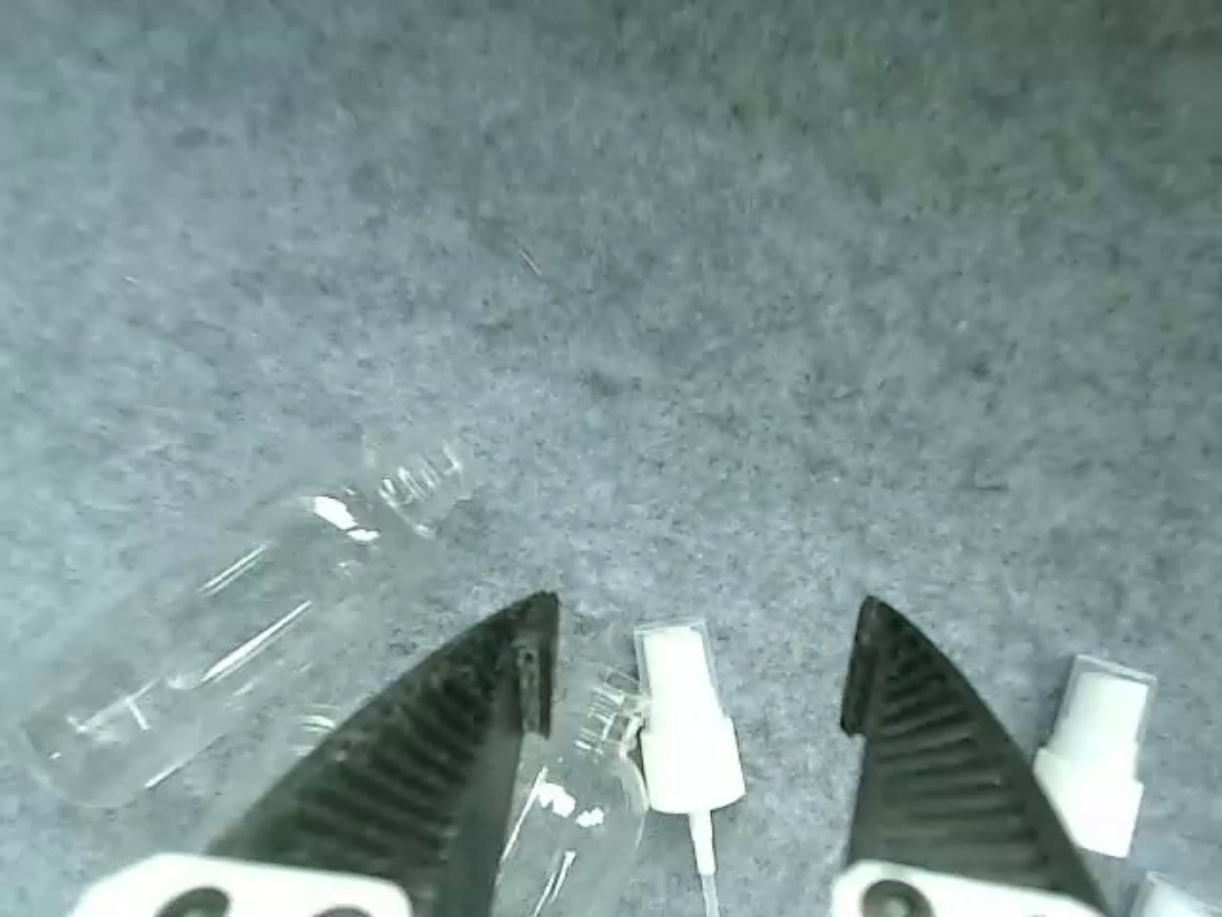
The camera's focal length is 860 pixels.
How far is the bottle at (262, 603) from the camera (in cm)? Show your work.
Real span ≈ 13.7 cm
Edges: (31, 764), (471, 460)
Apparent span = √((471 - 31)² + (764 - 460)²) = 535 px
Depth = focal length · real span / apparent span = 860 · 13.7 / 535 = 22.0 cm
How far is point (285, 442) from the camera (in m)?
0.213
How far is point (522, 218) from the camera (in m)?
0.209
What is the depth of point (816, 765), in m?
0.210
